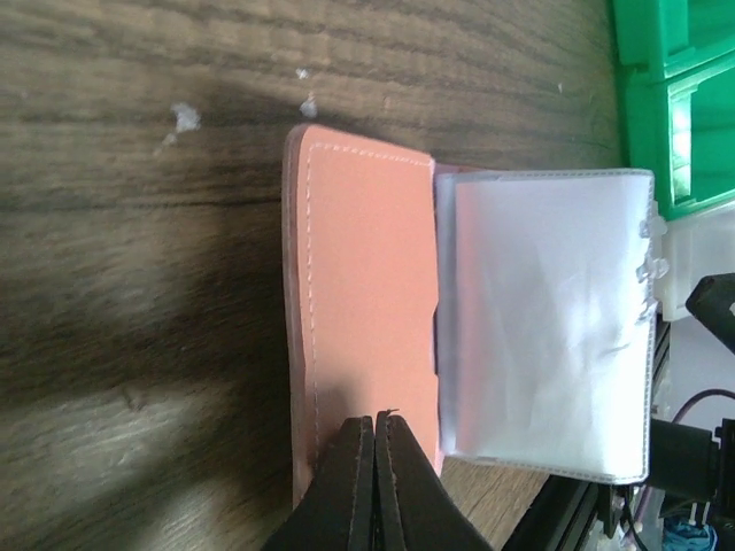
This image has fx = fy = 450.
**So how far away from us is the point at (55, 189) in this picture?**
Along the camera's viewing axis, the point at (55, 189) is 2.8 inches out.

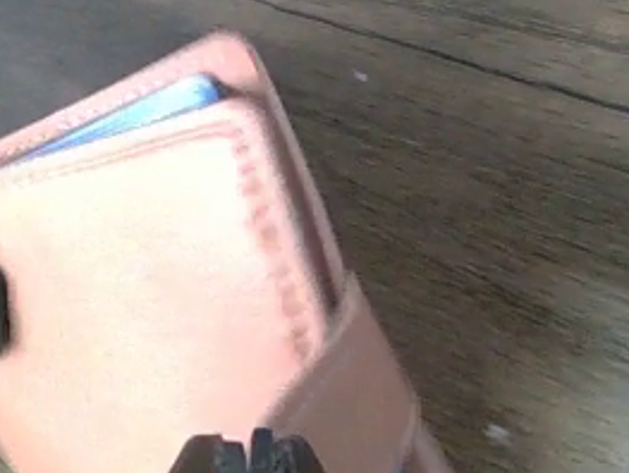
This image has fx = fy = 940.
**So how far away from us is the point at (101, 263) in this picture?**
Along the camera's viewing axis, the point at (101, 263) is 5.5 inches out.

